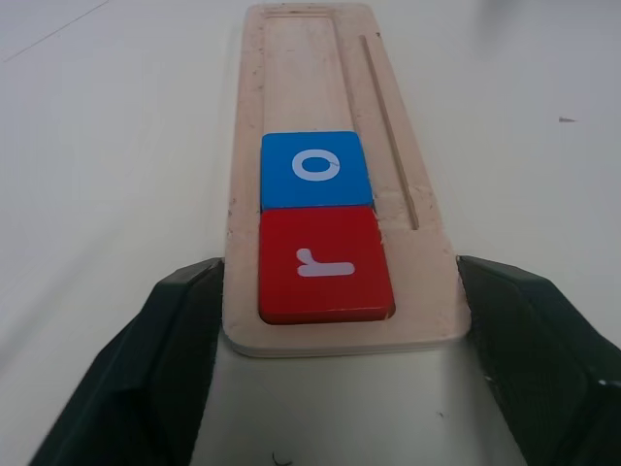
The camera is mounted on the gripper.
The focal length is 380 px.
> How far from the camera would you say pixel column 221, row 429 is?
Roughly 8.1 cm.
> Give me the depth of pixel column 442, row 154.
Roughly 12.7 cm.
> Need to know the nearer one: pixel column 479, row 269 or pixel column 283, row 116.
Pixel column 479, row 269.
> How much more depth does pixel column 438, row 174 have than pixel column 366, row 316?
Roughly 3.6 cm.
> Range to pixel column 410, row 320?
Roughly 8.8 cm.
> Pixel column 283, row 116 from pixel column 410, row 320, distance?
Roughly 8.3 cm.
